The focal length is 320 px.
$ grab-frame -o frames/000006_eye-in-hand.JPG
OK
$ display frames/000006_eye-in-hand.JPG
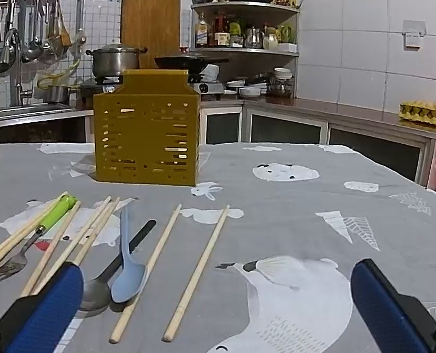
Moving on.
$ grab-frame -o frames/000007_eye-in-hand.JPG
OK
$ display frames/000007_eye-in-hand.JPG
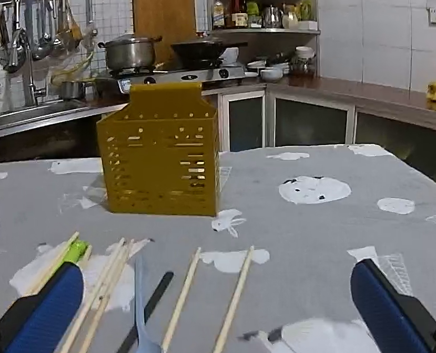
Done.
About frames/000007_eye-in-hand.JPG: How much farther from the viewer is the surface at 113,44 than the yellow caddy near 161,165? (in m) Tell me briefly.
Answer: Something like 0.98m.
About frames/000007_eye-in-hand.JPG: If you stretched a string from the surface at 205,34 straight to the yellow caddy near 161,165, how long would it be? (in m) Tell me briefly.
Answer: Approximately 1.89m.
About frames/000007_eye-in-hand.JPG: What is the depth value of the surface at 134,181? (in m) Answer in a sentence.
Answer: Its depth is about 0.42m.
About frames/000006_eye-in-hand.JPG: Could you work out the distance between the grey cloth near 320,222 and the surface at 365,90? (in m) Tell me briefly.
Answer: Close to 1.76m.
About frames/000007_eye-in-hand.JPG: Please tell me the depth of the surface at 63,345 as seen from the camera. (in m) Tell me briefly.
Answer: Approximately 0.22m.
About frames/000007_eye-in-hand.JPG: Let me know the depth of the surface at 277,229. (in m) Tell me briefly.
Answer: Estimated at 0.39m.
